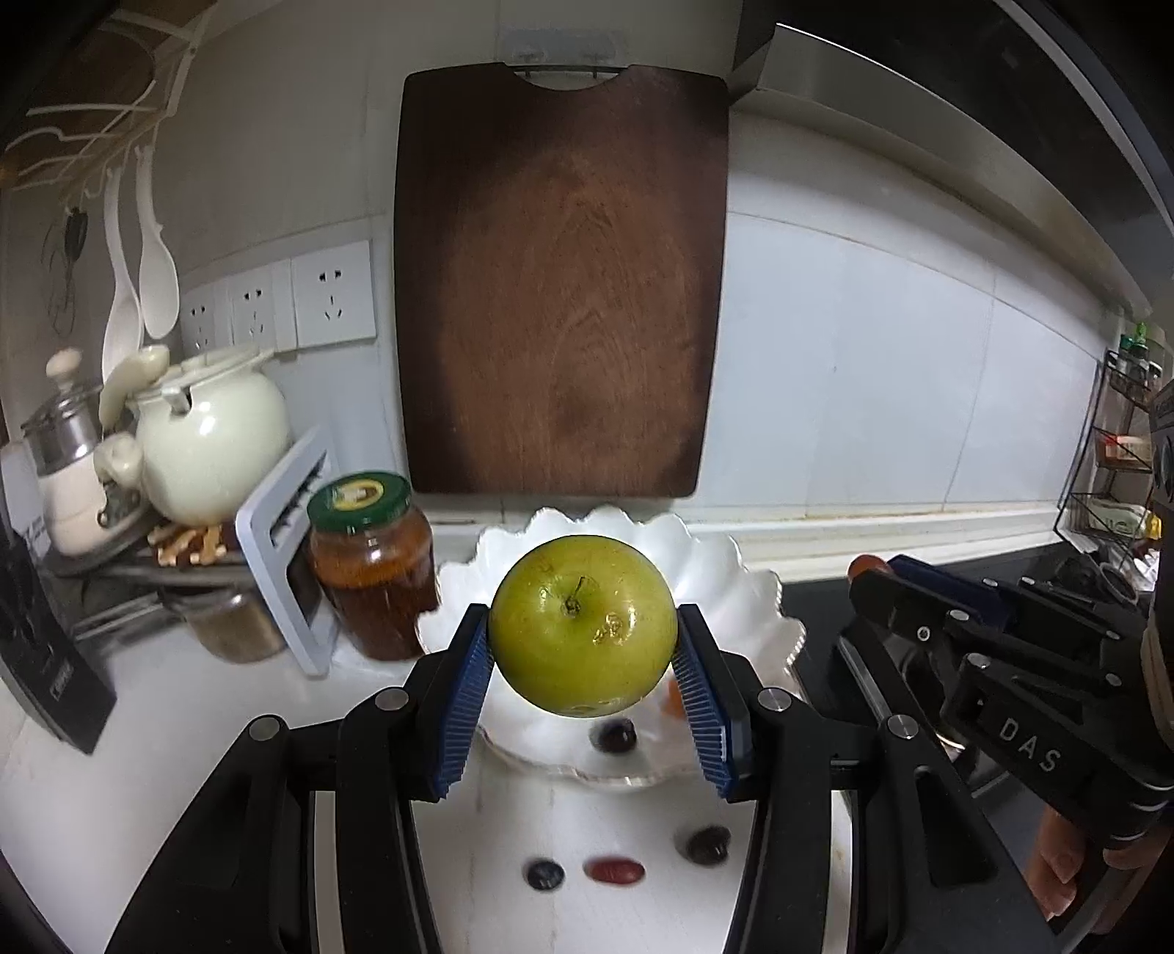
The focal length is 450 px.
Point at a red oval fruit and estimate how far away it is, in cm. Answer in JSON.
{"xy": [613, 869], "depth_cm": 19.9}
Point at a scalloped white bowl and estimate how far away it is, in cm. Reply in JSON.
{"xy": [706, 574], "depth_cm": 40.8}
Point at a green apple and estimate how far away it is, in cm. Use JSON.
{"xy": [585, 614], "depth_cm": 9.8}
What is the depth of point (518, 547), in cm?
41.3
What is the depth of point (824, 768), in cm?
5.1
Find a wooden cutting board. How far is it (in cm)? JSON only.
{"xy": [560, 223], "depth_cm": 30.2}
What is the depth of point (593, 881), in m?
0.20
